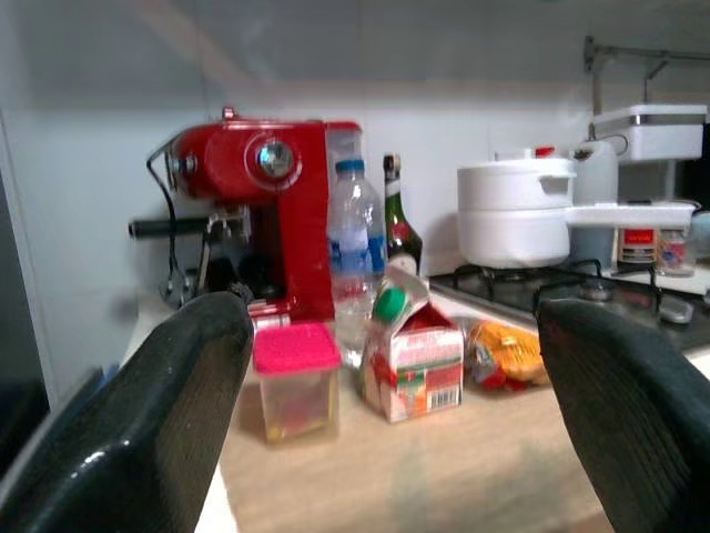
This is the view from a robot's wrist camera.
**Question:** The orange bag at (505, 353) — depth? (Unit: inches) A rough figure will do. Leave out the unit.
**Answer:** 15

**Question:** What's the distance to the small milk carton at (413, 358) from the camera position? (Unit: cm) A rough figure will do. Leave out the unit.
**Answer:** 36

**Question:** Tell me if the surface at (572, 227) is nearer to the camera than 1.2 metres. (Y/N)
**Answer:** Y

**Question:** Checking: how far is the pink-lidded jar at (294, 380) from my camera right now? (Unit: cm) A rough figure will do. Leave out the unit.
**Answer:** 33

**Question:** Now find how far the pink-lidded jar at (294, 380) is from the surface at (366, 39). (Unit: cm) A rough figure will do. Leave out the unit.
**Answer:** 75

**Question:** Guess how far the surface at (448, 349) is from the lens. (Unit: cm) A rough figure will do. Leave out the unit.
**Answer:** 37

